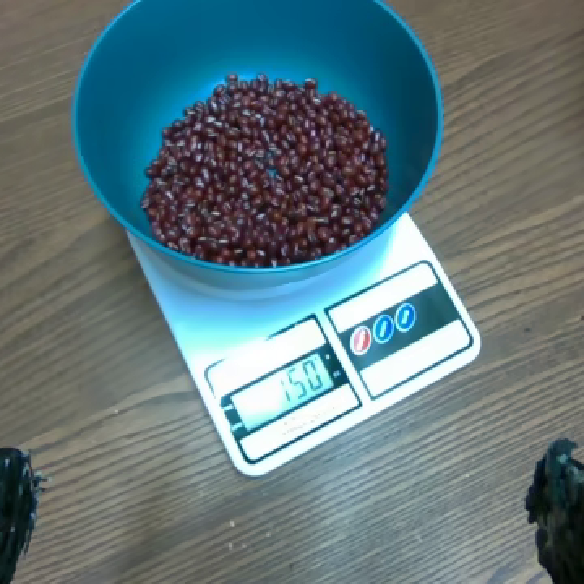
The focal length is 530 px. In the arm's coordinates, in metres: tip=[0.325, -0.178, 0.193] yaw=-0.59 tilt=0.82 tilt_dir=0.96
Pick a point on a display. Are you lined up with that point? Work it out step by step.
Display: at (300, 382)
Going straight down, the gripper lands at: (276, 487)
Gap right in the image ≈ 0.011 m
Gap up in the image ≈ 0.053 m
Image right, in the arm's axes = (cos(yaw), sin(yaw)) = (cos(-0.59), sin(-0.59)) = (0.831, -0.556)
Image up, in the arm's axes = (-sin(yaw), cos(yaw)) = (0.556, 0.831)
Move = gap right × image right + gap up × image up = 0.011 × (0.831, -0.556) + 0.053 × (0.556, 0.831) = (0.039, 0.038) m
New position = tip + move = (0.325, -0.178) + (0.039, 0.038) = (0.364, -0.140) m
Distance to move = √(0.039² + 0.038²) = 0.054 m
Lined up (within 0.02 m)? 0.054 ≥ 0.02, so no
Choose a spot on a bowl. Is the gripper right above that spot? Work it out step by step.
Bowl: at (167, 51)
Going straight down, the gripper lands at: (276, 487)
Gap right in the image ≈ -0.064 m
Gap up in the image ≈ 0.220 m
Image right, in the arm's axes = (cos(yaw), sin(yaw)) = (cos(-0.59), sin(-0.59)) = (0.831, -0.556)
Image up, in the arm's axes = (-sin(yaw), cos(yaw)) = (0.556, 0.831)
Move = gap right × image right + gap up × image up = -0.064 × (0.831, -0.556) + 0.220 × (0.556, 0.831) = (0.069, 0.218) m
New position = tip + move = (0.325, -0.178) + (0.069, 0.218) = (0.394, 0.040) m
Distance to move = √(0.069² + 0.218²) = 0.229 m
Lined up (within 0.02 m)? 0.229 ≥ 0.02, so no
